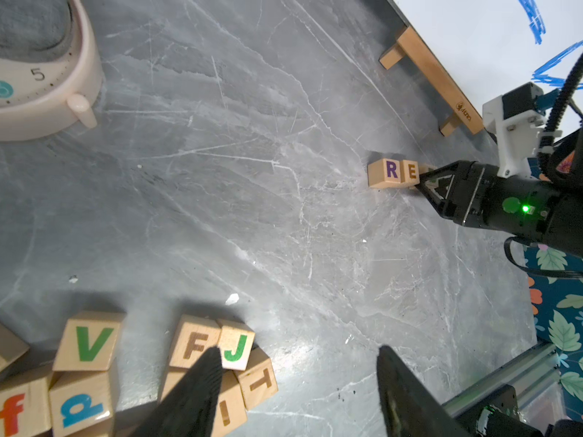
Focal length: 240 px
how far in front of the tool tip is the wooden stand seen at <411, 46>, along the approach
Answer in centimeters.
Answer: That'd be 33.8 centimeters.
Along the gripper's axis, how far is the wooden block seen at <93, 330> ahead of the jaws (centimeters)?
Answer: Estimated 5.0 centimeters.
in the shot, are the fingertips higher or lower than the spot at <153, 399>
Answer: The fingertips are higher in the shot.
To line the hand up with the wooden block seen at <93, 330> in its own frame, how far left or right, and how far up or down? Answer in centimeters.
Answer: It's 13.8 centimeters to the left and 4.4 centimeters down in the gripper's frame.
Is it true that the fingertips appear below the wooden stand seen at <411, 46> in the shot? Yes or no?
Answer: Yes.
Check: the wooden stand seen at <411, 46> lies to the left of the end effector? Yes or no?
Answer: no
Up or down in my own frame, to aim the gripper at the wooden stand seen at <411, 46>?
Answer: For pointing at the wooden stand seen at <411, 46>, the required vertical shift in the gripper's own frame is up.
